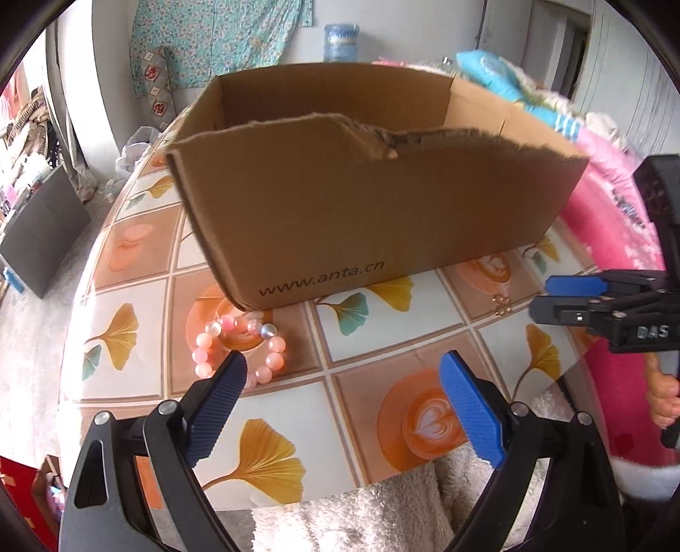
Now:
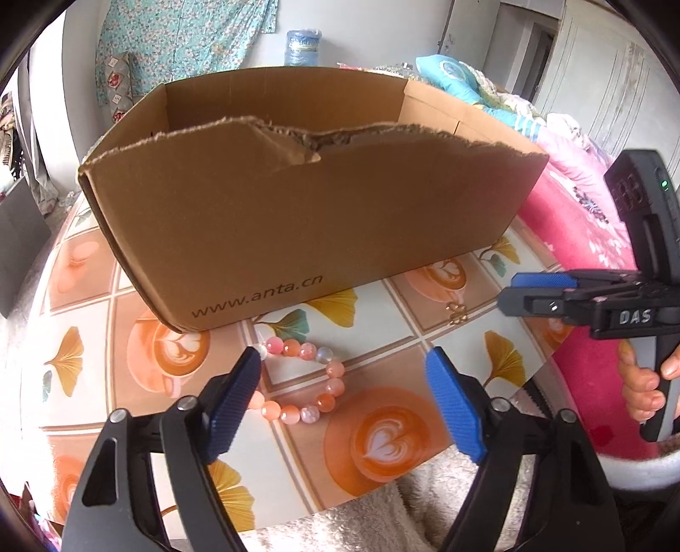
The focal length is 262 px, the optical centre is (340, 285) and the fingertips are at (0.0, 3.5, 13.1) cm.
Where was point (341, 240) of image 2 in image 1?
[406, 229]
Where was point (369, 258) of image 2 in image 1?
[426, 249]
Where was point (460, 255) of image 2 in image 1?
[505, 251]
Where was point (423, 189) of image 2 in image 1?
[479, 187]
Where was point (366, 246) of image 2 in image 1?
[426, 237]
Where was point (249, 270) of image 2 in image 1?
[321, 252]
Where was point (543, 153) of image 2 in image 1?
[584, 157]
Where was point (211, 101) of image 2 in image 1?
[264, 94]
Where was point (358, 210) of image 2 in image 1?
[423, 204]
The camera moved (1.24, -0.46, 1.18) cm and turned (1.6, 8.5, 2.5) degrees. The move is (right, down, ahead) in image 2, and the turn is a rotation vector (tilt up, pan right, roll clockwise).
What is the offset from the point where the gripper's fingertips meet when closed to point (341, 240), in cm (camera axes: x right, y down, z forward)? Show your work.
In image 1: (406, 229)
Lens distortion: too large to triangulate
Depth by eye: about 12.6 cm
Right of the camera = (x - centre x) * depth / focal length = (341 - 340) * 12.6 / 262 = 0.0 cm
Down from the camera = (y - centre y) * depth / focal length = (240 - 285) * 12.6 / 262 = -2.2 cm
From the fingertips = (right, down, depth) - fingertips = (0.0, -2.2, 12.6) - (0.0, 3.5, 13.1) = (0.0, -5.7, -0.5) cm
Would the fingertips close on that exact spot? no
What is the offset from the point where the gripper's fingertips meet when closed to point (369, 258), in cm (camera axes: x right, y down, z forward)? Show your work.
In image 1: (426, 249)
Lens distortion: too large to triangulate
Depth by eye: about 15.1 cm
Right of the camera = (x - centre x) * depth / focal length = (369 - 340) * 15.1 / 262 = 1.7 cm
Down from the camera = (y - centre y) * depth / focal length = (258 - 285) * 15.1 / 262 = -1.6 cm
From the fingertips = (right, down, depth) - fingertips = (1.7, -1.6, 15.1) - (0.0, 3.5, 13.1) = (1.7, -5.1, 2.0) cm
Would the fingertips close on that exact spot? no
